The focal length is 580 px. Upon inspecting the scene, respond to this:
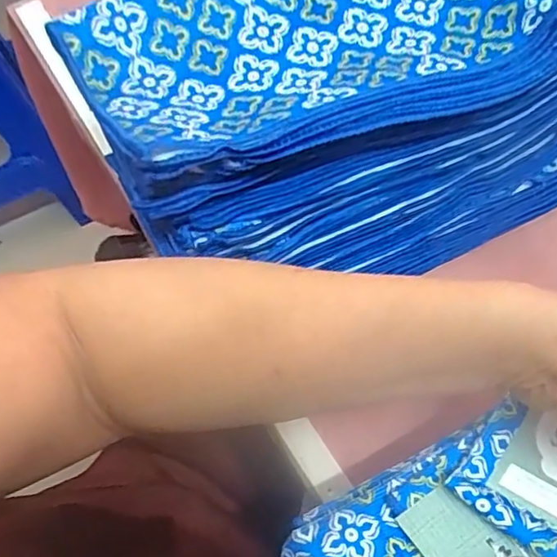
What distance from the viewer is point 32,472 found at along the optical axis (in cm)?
25.0

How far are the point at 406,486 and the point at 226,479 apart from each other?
24.0 cm

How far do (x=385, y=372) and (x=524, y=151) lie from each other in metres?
0.263

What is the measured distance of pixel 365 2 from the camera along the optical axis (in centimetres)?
41.3

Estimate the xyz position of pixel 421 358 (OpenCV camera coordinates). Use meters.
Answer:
(0.062, 0.035, 0.242)

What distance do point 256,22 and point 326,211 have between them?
116 mm

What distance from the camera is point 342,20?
1.329 feet

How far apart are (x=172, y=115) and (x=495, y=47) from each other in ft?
0.651

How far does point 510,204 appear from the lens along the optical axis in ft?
1.460

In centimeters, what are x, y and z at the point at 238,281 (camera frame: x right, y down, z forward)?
(-1.6, 0.5, 25.8)

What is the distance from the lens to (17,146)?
1.223 m

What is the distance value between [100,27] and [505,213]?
28.8cm

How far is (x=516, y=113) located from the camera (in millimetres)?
411

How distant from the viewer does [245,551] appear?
0.420 meters

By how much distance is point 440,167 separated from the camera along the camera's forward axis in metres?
0.414

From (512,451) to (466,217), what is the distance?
0.202 meters

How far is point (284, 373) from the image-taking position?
251 millimetres

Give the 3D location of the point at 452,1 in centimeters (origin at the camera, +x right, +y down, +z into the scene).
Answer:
(11.4, -16.6, 41.1)
